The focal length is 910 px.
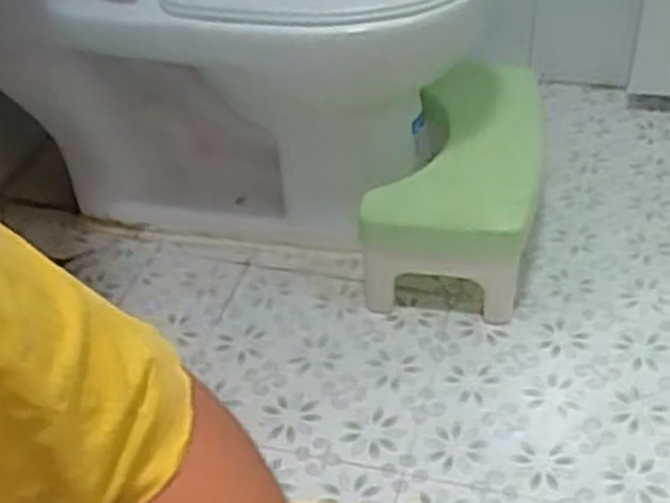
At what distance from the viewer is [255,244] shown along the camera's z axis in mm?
1429

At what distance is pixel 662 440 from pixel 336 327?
457 mm

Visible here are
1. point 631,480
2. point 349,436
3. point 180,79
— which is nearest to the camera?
point 631,480

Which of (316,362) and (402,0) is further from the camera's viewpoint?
(316,362)

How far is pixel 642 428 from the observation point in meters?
1.069

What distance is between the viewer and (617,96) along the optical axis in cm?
161.4

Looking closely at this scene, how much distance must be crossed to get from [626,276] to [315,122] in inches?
19.02

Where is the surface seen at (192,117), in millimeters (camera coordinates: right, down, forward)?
(-219, -206, 1412)

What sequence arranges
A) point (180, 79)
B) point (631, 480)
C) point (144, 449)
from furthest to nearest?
point (180, 79) → point (631, 480) → point (144, 449)

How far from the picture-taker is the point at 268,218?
145.4 cm

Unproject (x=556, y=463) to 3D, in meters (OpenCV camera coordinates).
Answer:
(0.255, 0.244, 1.037)

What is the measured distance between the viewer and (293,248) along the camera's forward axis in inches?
55.46

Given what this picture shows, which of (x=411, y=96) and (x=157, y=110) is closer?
(x=411, y=96)

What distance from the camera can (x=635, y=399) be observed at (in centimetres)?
110.4

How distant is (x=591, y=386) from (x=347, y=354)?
0.321m

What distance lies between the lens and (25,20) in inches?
48.13

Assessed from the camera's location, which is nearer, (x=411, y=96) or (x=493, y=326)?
(x=411, y=96)

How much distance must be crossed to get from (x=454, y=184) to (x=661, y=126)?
55.4 cm

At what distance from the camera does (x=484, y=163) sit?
3.971ft

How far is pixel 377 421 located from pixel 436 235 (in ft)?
0.798

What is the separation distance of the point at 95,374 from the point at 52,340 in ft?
0.060

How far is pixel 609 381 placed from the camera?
1.122m

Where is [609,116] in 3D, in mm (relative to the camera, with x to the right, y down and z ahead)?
(484, -239, 1586)
